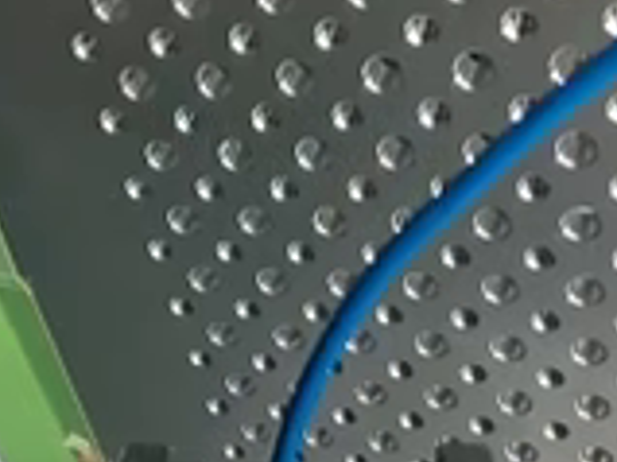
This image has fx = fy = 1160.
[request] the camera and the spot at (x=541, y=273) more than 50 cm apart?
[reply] no
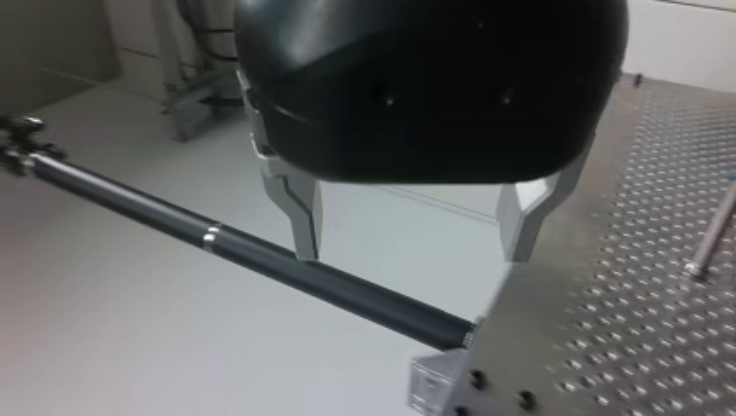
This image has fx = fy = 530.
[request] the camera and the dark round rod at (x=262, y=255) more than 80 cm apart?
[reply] no
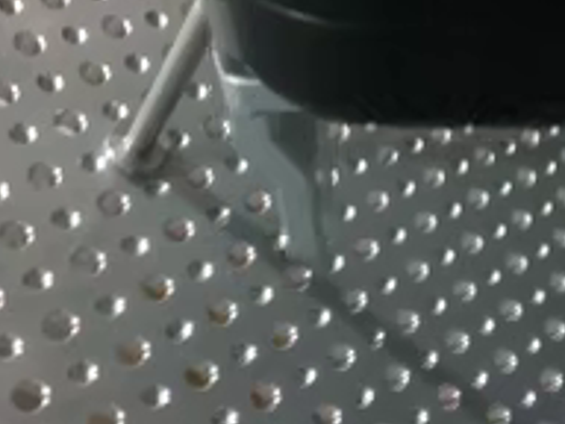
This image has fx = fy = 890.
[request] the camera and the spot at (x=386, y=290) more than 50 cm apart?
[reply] no
